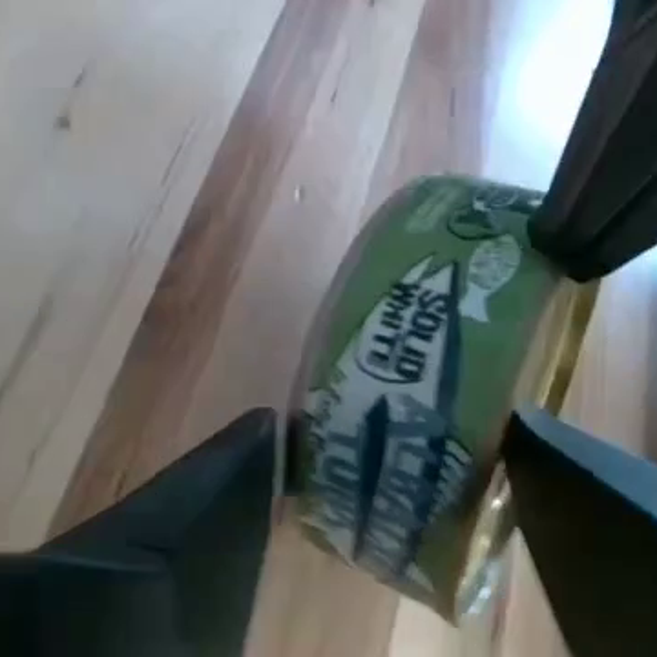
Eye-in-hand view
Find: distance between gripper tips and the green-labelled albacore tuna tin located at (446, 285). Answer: 3.3 cm.
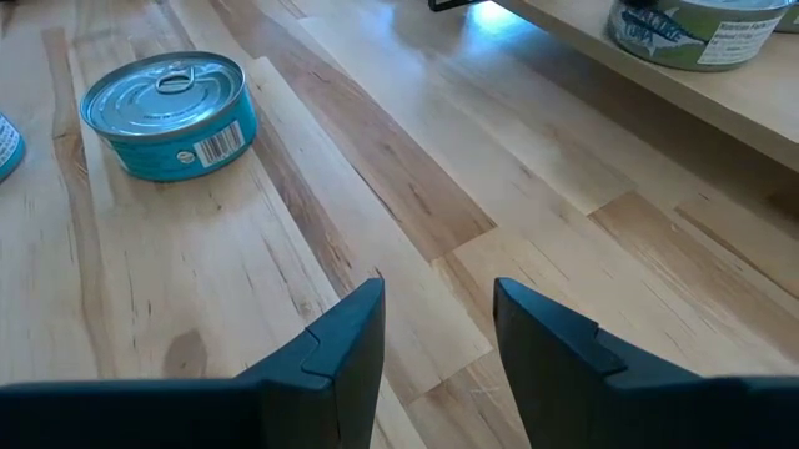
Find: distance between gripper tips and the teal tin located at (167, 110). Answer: 18.8 cm.
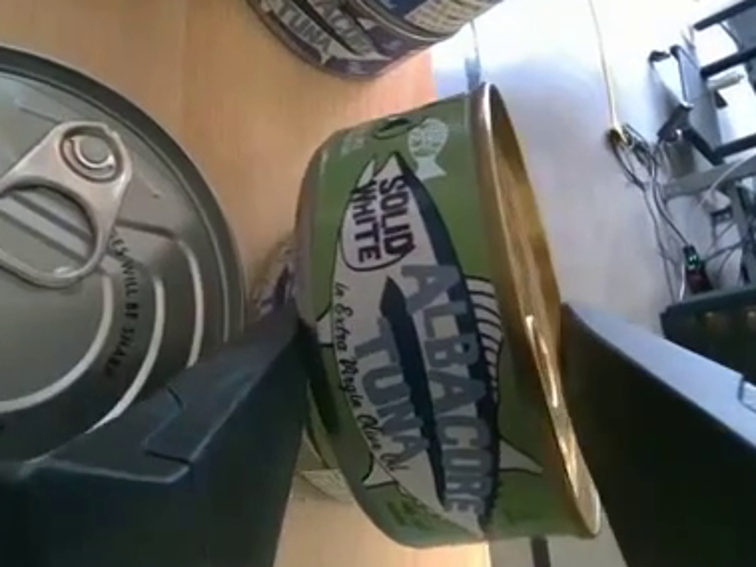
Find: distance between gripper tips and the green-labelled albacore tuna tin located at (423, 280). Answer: 1.9 cm.
